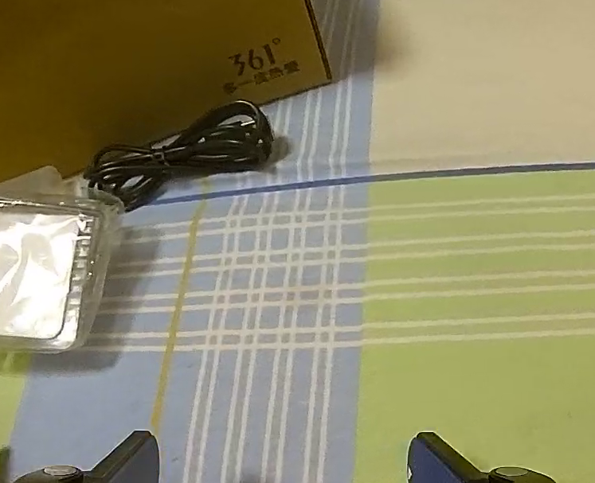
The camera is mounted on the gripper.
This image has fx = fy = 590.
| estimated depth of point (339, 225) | 24cm |
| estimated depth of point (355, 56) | 29cm |
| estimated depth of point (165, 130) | 29cm |
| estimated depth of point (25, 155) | 28cm |
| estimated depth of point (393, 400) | 19cm |
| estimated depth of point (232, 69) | 27cm |
